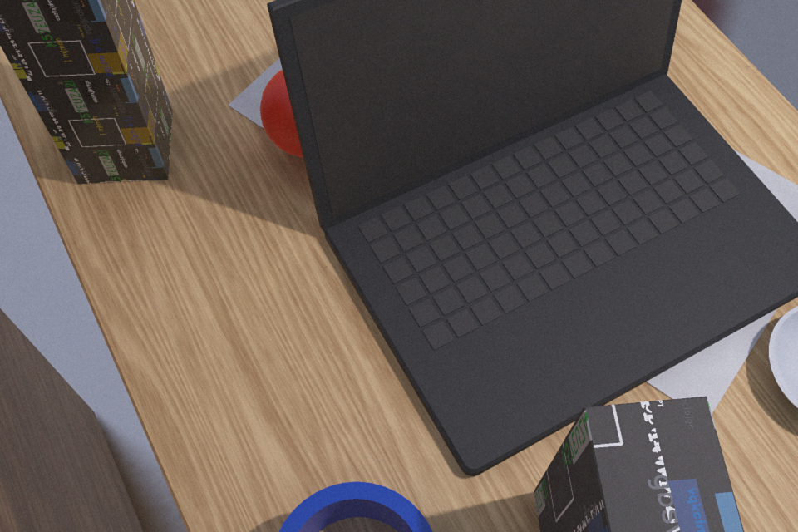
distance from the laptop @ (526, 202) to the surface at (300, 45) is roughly 21.9 centimetres
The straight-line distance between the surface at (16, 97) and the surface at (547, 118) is 42.3 centimetres.
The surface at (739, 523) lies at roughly 38.9 centimetres from the camera.
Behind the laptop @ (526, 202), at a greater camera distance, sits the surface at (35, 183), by 98.0 centimetres.
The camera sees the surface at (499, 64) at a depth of 60.4 centimetres.
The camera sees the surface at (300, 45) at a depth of 51.2 centimetres.
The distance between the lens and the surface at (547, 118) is 67.1 centimetres.
